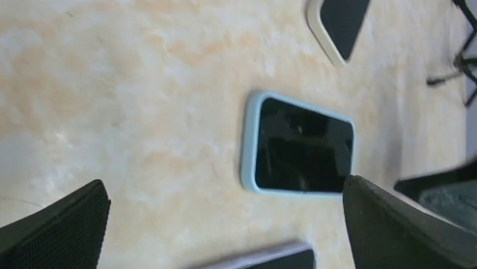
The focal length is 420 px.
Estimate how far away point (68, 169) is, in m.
0.212
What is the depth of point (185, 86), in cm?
26.8
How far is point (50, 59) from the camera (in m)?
0.205
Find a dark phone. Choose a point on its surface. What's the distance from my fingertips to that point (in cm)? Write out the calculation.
Where the fingertips would meet: at (227, 187), depth ≈ 14.9 cm
Dark phone: at (303, 137), depth ≈ 34.5 cm
Ahead = object depth − fingertip depth = 34.5 − 14.9 = 19.6 cm
Right of the fingertips ≈ 6.3 cm
Down from the fingertips ≈ -1.5 cm
Distance = √(ahead² + right² + down²) = √(19.6² + 6.3² + (-1.5)²) = 20.6 cm
